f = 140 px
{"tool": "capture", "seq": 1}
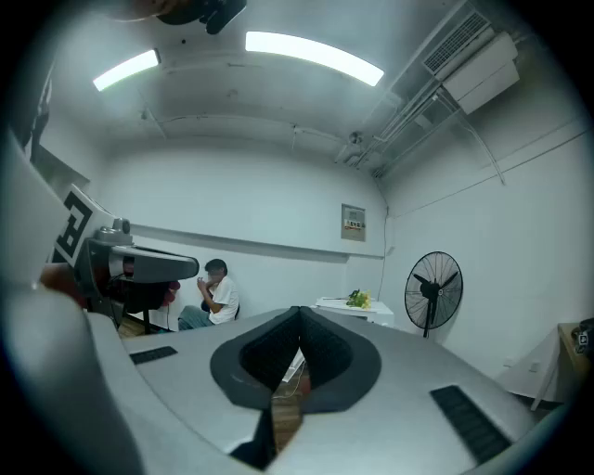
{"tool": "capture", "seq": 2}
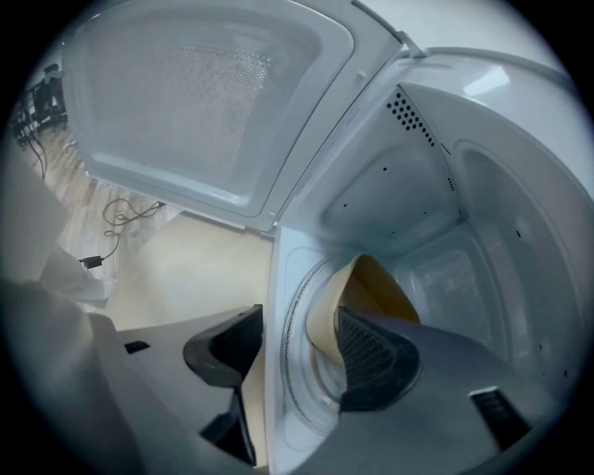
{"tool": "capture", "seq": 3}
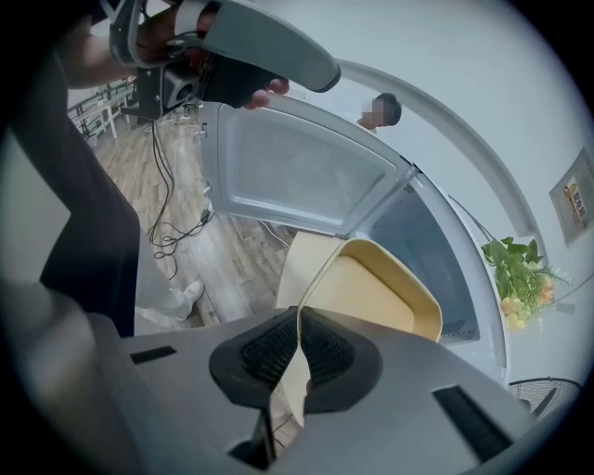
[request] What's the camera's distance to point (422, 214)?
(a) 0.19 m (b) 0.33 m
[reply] (b)
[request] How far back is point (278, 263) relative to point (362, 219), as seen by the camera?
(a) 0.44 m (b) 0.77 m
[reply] (b)
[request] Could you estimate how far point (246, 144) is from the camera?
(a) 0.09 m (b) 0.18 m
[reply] (b)
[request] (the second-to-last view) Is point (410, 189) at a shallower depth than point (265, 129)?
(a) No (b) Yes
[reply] (a)
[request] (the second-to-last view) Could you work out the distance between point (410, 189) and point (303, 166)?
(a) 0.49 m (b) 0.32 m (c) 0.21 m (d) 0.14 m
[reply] (d)
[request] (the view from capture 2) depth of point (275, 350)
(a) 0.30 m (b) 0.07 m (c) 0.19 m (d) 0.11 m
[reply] (d)
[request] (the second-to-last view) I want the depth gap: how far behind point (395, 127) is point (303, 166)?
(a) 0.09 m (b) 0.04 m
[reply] (b)
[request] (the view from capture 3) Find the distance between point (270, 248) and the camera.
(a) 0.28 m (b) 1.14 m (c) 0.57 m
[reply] (b)
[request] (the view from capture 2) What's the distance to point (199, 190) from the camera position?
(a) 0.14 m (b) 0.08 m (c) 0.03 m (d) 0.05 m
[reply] (a)
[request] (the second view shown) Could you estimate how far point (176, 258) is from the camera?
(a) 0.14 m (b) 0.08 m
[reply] (a)
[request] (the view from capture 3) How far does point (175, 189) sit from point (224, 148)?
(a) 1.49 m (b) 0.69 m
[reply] (a)
